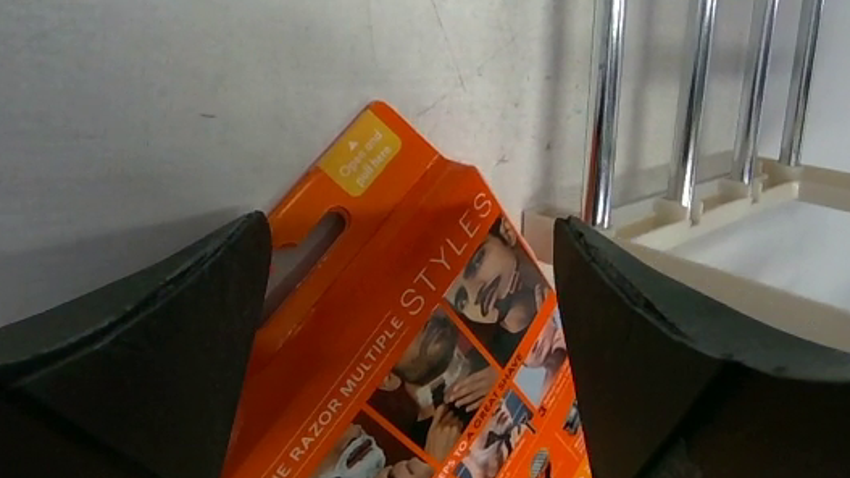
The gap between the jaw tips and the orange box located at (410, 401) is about 2.1 in.
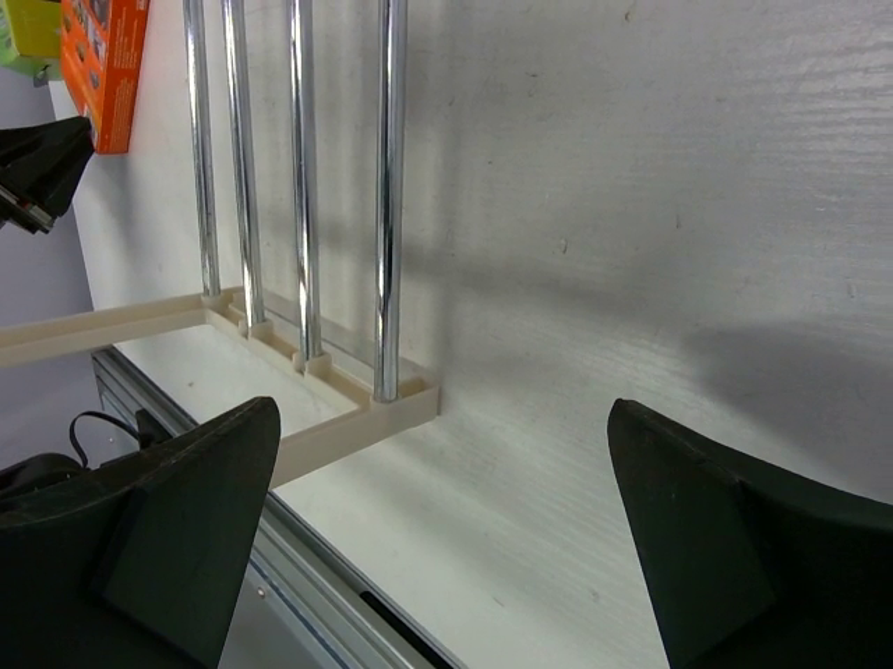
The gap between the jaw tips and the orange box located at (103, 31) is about 15.7 in.
